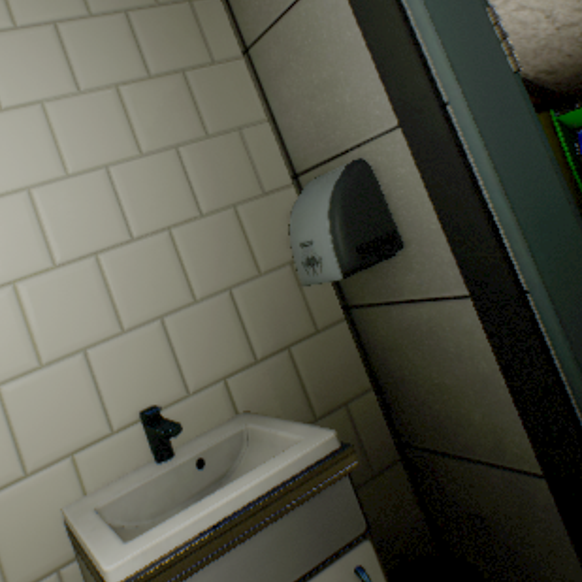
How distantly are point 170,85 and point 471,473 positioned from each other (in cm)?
152

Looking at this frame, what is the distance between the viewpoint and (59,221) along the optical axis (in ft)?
5.60

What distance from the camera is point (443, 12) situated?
145cm

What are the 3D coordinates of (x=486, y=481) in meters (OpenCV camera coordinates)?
(0.54, 0.52, 1.95)

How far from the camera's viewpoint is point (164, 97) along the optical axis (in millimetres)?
1905

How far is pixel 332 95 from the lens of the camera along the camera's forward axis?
1.80 meters

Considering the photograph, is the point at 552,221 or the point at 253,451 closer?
the point at 552,221

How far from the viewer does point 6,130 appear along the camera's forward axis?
1.64 metres

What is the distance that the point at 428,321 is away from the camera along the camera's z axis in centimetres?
187

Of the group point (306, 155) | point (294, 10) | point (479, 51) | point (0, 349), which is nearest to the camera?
point (479, 51)

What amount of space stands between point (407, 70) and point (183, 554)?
122cm

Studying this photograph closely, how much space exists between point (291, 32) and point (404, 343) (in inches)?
41.0

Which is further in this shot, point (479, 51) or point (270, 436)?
point (270, 436)

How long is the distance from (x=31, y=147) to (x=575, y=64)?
6.43 metres

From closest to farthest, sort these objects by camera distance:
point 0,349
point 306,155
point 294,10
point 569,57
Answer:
point 0,349, point 294,10, point 306,155, point 569,57

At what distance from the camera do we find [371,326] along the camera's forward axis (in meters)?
2.10

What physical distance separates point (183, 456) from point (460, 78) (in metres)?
1.23

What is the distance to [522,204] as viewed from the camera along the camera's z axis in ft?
4.94

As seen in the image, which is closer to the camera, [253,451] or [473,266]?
[473,266]

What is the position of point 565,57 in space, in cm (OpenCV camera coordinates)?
(282, -247, 638)

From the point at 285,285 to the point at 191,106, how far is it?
687 mm

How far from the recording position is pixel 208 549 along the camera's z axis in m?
1.32

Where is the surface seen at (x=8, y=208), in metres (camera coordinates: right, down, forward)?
(-0.82, -0.24, 1.63)
